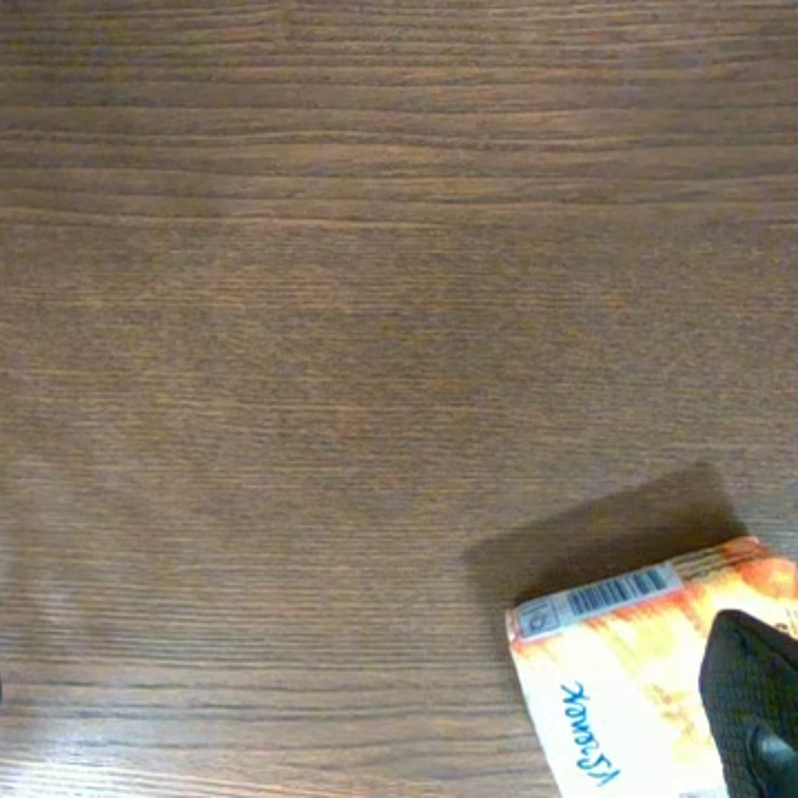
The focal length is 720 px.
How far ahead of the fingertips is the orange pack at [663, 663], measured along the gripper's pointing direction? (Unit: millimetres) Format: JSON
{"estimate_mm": 66}

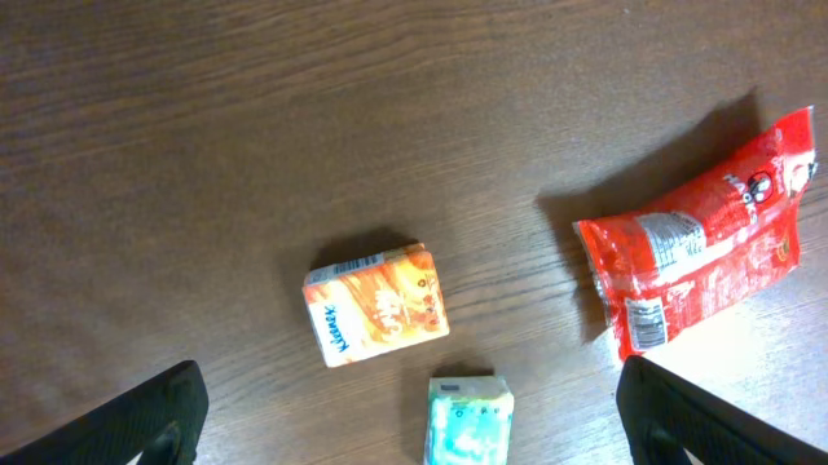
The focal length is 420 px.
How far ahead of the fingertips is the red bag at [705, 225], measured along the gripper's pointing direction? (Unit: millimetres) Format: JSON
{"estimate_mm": 148}

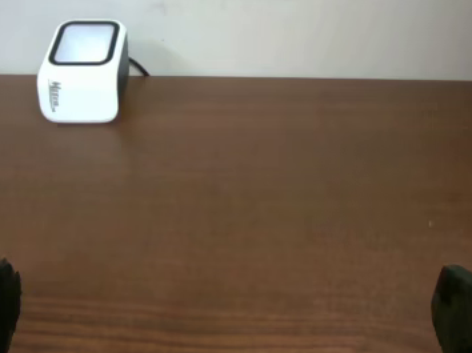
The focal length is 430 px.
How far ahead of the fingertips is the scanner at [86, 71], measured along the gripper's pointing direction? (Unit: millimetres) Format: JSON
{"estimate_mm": 389}

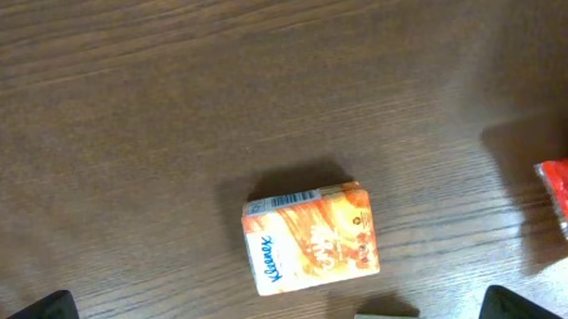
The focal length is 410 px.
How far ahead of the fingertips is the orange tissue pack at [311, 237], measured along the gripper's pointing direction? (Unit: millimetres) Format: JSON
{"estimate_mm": 126}

